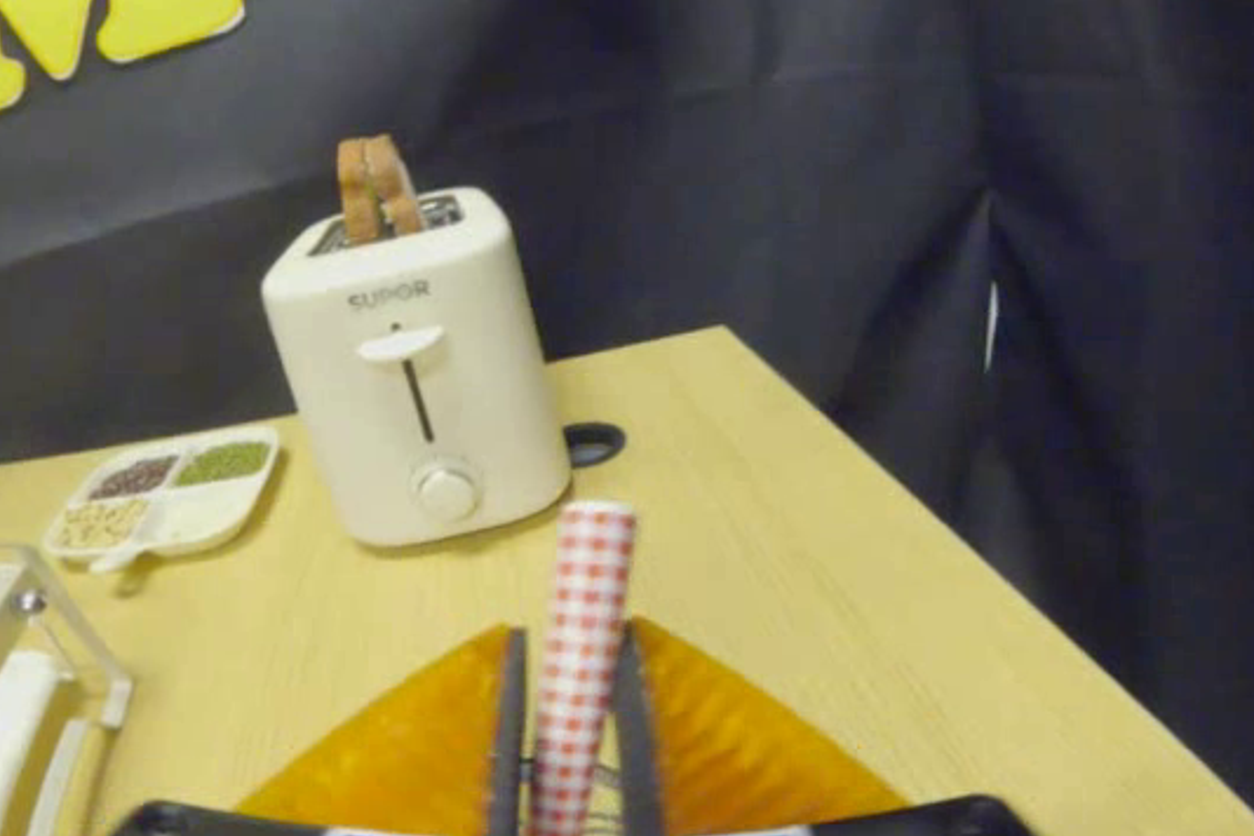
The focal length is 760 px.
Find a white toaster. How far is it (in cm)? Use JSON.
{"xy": [395, 313], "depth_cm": 31.4}
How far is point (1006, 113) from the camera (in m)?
0.62
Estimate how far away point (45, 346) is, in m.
0.58
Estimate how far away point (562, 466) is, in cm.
36.8
